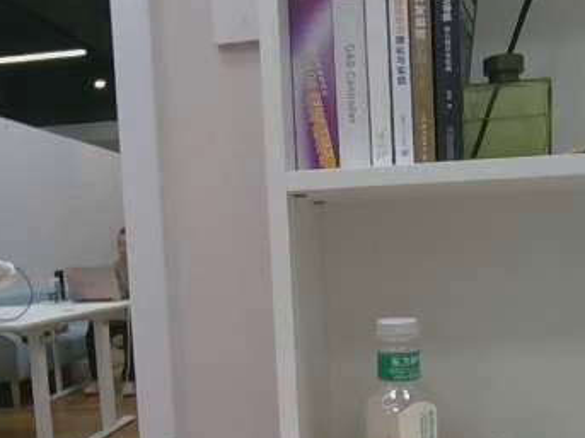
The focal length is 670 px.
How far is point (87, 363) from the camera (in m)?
5.07
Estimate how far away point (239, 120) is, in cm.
86.2
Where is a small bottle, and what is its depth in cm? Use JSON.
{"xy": [399, 414], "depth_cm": 61.8}
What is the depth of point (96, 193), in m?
6.39
